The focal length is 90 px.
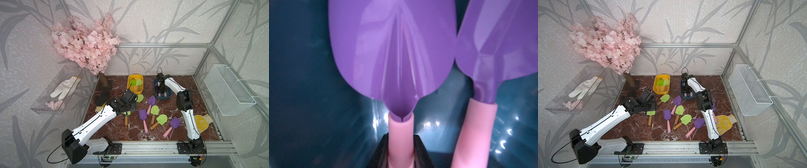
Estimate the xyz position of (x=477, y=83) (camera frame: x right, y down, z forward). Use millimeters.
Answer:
(58, 0, 71)

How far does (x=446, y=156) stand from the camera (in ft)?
0.342

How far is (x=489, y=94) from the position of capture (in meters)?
0.069

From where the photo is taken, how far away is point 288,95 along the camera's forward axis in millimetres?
44

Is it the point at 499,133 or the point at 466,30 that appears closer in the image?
the point at 466,30

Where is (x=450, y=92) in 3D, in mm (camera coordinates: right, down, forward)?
(44, 7, 84)

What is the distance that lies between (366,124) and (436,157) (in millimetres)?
85

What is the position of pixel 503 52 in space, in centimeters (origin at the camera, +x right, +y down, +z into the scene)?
(7.1, -2.0, 6.5)

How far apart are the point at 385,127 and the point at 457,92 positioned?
78 mm

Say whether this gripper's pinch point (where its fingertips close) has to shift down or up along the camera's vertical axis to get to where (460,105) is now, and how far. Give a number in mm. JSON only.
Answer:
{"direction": "up", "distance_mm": 33}

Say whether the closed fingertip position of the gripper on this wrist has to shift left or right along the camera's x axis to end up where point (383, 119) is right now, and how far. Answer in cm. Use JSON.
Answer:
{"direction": "left", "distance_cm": 1.8}

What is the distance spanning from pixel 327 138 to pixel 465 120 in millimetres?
107

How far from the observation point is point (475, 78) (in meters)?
0.071

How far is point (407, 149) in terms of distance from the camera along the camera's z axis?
0.069 m

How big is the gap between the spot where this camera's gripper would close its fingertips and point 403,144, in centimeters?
3.0

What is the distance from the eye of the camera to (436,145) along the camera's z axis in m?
0.103

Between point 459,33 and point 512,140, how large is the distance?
0.102 metres

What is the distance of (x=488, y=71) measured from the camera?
69mm

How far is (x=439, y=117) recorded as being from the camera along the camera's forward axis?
0.093 m

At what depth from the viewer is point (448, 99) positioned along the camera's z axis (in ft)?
0.282

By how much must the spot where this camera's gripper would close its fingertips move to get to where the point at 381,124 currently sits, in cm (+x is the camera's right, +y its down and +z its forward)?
(-2.1, -1.1, 0.6)

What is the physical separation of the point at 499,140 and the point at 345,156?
143mm

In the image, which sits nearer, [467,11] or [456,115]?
[467,11]

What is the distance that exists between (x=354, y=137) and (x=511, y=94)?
14.2 cm
